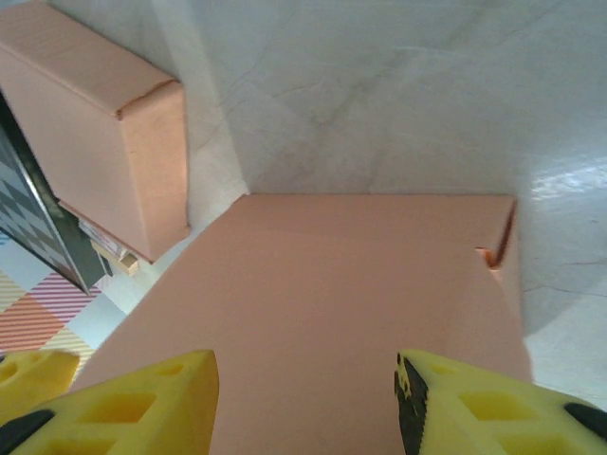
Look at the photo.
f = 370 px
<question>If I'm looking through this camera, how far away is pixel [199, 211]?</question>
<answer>29 centimetres</answer>
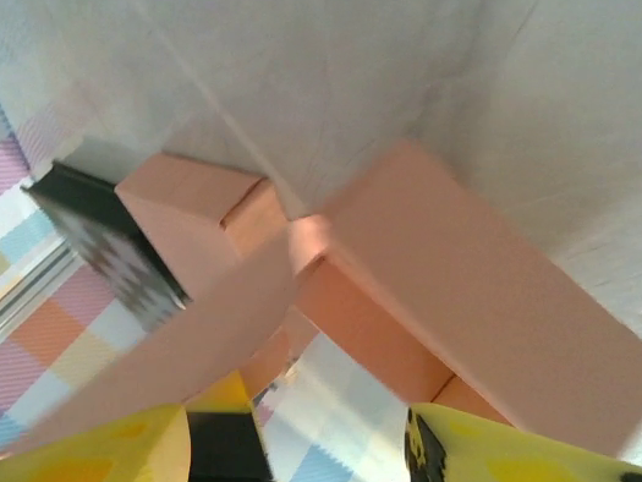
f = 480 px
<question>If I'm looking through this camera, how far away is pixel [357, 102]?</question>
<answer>20 centimetres</answer>
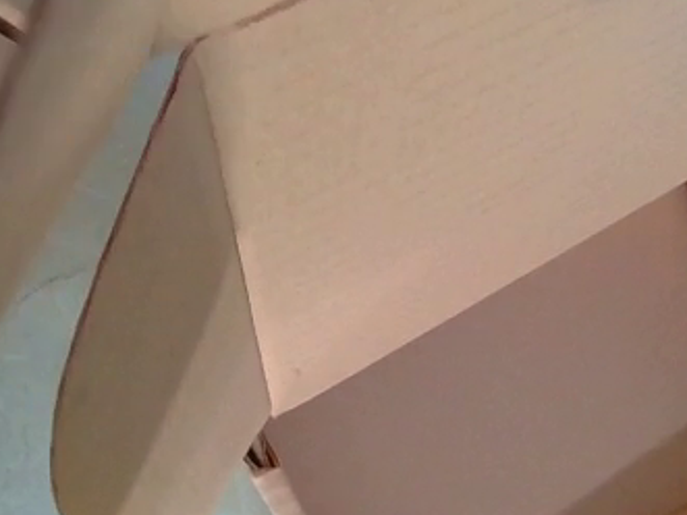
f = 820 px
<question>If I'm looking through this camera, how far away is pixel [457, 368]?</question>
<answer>22 centimetres</answer>
